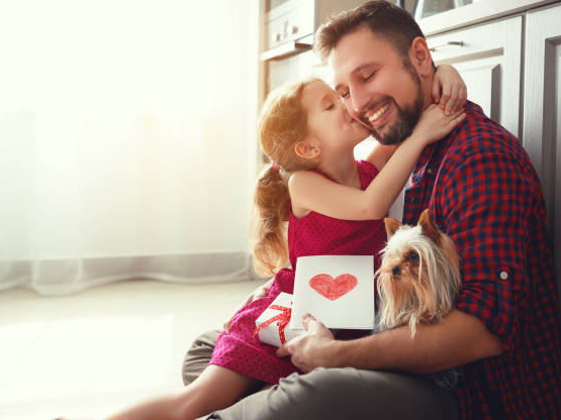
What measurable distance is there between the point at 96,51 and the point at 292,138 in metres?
1.76

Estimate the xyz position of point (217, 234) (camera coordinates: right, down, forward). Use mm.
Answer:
(-355, 140, 3039)

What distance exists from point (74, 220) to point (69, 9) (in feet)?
3.48

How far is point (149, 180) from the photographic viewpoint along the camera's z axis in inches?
115

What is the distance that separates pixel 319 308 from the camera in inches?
43.3

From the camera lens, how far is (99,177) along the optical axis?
282 centimetres

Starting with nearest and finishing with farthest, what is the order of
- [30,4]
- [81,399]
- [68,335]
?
[81,399]
[68,335]
[30,4]

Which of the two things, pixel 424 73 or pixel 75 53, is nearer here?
pixel 424 73

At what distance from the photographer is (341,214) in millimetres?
1301

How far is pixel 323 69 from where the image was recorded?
2.06m

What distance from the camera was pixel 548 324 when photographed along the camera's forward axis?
3.45ft

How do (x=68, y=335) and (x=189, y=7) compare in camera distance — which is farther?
(x=189, y=7)

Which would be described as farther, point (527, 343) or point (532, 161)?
point (532, 161)

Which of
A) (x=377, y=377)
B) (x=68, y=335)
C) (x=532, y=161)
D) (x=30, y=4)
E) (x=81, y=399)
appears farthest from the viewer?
(x=30, y=4)

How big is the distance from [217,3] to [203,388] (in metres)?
2.31

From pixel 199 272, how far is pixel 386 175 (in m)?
1.96

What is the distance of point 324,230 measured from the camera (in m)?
1.36

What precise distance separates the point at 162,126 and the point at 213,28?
0.61 metres

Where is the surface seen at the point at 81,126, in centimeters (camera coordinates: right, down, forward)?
(-102, -43, 275)

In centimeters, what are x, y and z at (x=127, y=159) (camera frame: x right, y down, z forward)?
(-82, -27, 287)

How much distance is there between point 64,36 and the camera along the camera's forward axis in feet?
8.79

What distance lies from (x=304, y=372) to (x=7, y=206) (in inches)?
84.3

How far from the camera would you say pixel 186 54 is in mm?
2904
